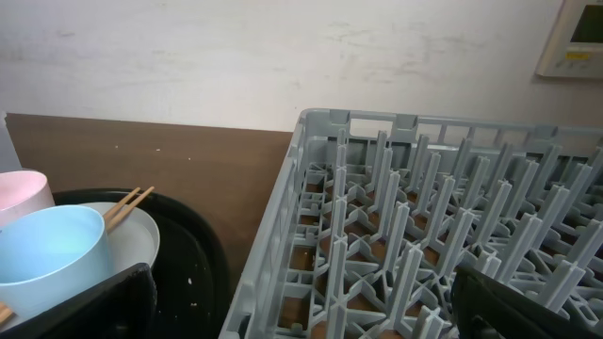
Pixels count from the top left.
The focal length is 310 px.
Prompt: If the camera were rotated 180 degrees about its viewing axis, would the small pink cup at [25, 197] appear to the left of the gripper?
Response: no

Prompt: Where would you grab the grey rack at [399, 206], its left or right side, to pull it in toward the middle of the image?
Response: left

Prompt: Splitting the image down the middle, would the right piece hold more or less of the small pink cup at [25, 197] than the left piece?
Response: less

